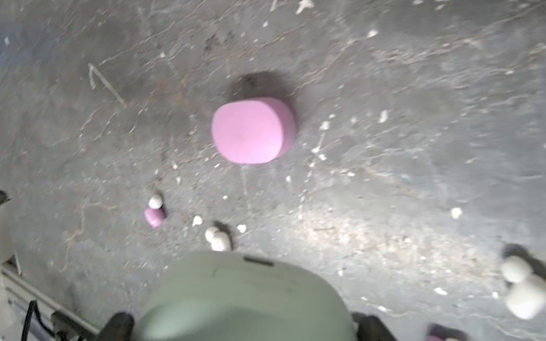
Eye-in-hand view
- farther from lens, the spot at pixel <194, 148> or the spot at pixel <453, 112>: the spot at pixel <194, 148>
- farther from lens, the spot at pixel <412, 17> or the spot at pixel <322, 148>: the spot at pixel <322, 148>
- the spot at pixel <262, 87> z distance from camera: 0.248m
